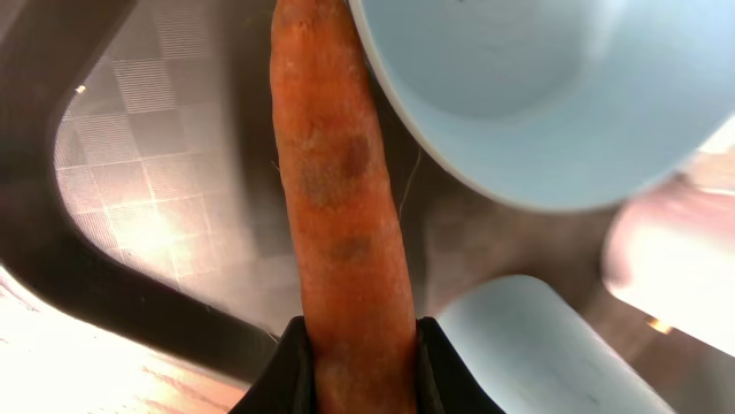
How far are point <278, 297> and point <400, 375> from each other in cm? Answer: around 7 cm
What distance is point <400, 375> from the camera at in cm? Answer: around 7 cm
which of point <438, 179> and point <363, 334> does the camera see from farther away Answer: point <438, 179>
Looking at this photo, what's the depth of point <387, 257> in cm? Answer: around 8 cm
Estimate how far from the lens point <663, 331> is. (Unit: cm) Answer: around 21 cm
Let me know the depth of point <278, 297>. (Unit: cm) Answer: around 13 cm
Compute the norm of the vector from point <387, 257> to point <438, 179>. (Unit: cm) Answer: around 6 cm
